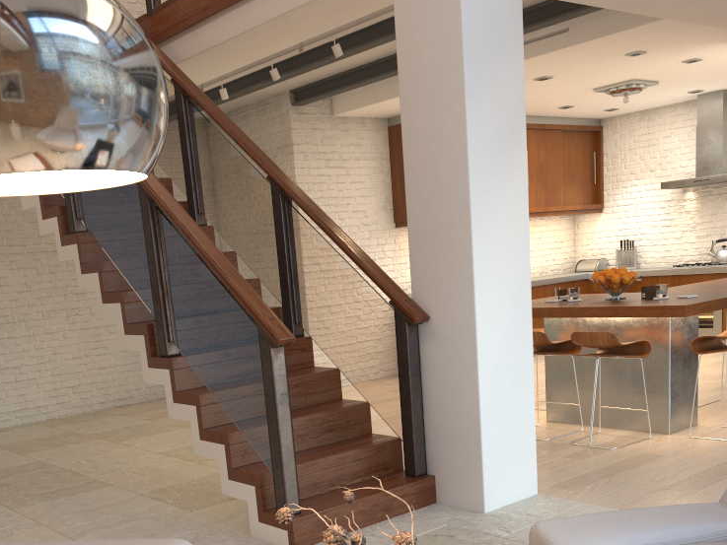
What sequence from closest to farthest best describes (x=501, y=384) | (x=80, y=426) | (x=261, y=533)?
(x=261, y=533), (x=501, y=384), (x=80, y=426)

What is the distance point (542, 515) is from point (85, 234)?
329 centimetres

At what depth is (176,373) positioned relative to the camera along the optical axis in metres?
4.77

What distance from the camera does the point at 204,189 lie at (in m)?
6.09

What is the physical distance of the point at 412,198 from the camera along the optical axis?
15.4 ft

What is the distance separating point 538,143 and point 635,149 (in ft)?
4.54

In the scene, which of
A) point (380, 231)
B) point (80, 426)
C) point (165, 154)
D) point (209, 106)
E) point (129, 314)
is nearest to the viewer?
point (129, 314)

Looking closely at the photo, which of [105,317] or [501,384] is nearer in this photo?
[501,384]

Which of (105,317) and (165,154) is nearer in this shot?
(105,317)

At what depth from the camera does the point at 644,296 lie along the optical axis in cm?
618

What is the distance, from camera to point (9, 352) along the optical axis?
28.0 feet

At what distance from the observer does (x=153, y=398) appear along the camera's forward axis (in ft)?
31.4

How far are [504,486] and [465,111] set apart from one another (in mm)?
1900

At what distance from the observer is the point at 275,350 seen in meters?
4.07

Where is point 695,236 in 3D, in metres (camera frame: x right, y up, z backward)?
(3.99, 0.39, -10.93)

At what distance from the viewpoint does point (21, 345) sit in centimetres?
862

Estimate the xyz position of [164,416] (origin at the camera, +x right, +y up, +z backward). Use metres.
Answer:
(-1.98, -1.40, -8.38)

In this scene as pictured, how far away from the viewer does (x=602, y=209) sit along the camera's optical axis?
11865mm

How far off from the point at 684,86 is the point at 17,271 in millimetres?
7161

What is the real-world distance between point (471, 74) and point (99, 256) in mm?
2607

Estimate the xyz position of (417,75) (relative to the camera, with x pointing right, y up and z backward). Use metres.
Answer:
(0.26, 0.95, -4.61)

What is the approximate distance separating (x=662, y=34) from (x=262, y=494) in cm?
495

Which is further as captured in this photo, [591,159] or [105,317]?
[591,159]
